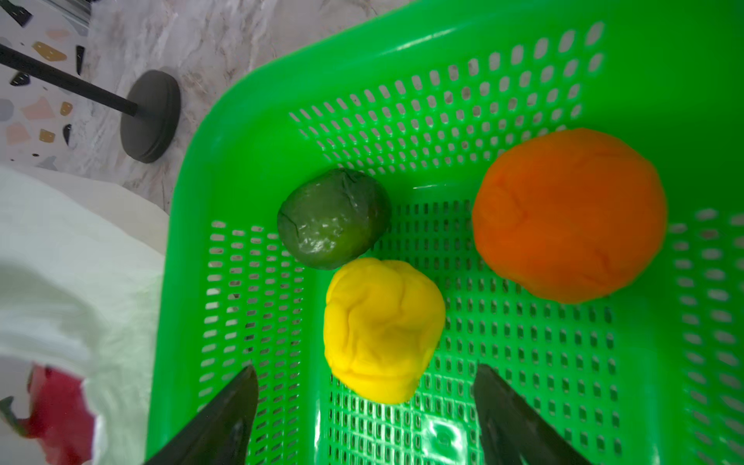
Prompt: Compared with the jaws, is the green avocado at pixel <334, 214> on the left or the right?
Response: left

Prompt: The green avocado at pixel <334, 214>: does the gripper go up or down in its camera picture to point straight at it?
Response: up

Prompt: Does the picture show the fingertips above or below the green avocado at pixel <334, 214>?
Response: below

